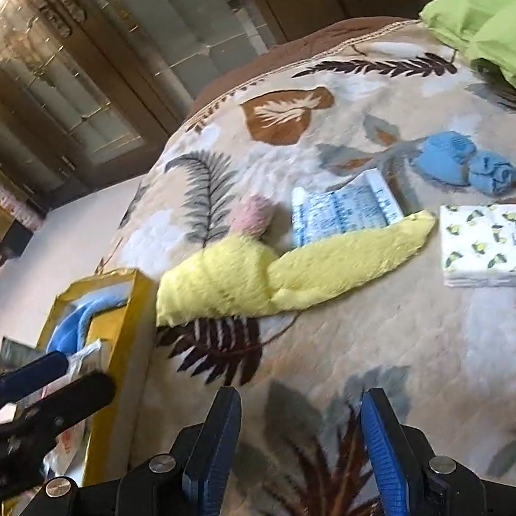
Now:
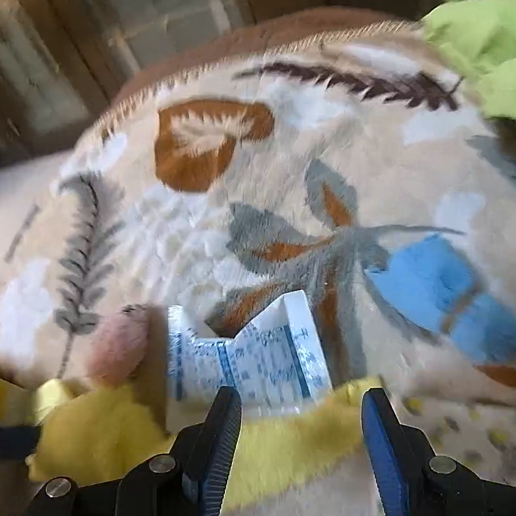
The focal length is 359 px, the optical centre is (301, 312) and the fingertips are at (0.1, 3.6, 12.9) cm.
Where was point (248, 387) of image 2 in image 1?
[351, 221]
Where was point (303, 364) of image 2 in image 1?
[382, 208]
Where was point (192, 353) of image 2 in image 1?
[313, 204]
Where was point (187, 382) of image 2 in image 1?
[310, 228]
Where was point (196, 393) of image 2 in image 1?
[315, 235]
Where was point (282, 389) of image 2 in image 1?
[372, 220]
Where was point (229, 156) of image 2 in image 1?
[308, 120]
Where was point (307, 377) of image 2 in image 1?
[387, 215]
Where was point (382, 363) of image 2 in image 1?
[432, 206]
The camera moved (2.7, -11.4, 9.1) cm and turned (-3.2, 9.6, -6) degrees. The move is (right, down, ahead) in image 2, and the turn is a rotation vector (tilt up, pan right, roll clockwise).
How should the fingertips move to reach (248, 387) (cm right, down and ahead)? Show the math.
In image 1: (351, 221)
Lens distortion: small
With the camera's turn undone = (351, 221) rotated by (3.2, -9.6, 6) degrees = (301, 203)
Parallax in y = 203 - 387 = -184 px
Pixels from centre = 203 - 312 = -109 px
Depth = (focal length * move down - pixels from centre * move ahead) / parallax = (359 * (-11.4) - (-109) * 9.1) / (-184) = (-4092.6 - (-991.9)) / (-184) = -3100.7 / (-184) = 16.9 cm
Right of the camera = (x - centre x) * depth / focal length = (248 - 301) * 16.9 / 359 = -2.5 cm
Down from the camera = (y - centre y) * depth / focal length = (387 - 312) * 16.9 / 359 = 3.5 cm
Offset = (right, down, depth) - fingertips = (-2.5, 3.5, 16.9) - (0.1, 3.6, 12.9) = (-2.6, -0.1, 4.0) cm
Between the fingers? no
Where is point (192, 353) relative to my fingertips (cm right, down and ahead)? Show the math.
In image 1: (313, 204)
Lens distortion: small
With the camera's turn undone = (313, 204) rotated by (3.2, -9.6, 6) degrees = (265, 180)
Parallax in y = 180 - 353 = -173 px
Pixels from centre = 180 - 312 = -132 px
Depth = (focal length * move down - pixels from centre * move ahead) / parallax = (359 * (-11.4) - (-132) * 9.1) / (-173) = (-4092.6 - (-1201.2)) / (-173) = -2891.4 / (-173) = 16.7 cm
Right of the camera ~ -5.3 cm
Down from the camera ~ 1.9 cm
Offset = (right, down, depth) - fingertips = (-5.3, 1.9, 16.7) - (0.1, 3.6, 12.9) = (-5.4, -1.7, 3.8) cm
Between the fingers? no
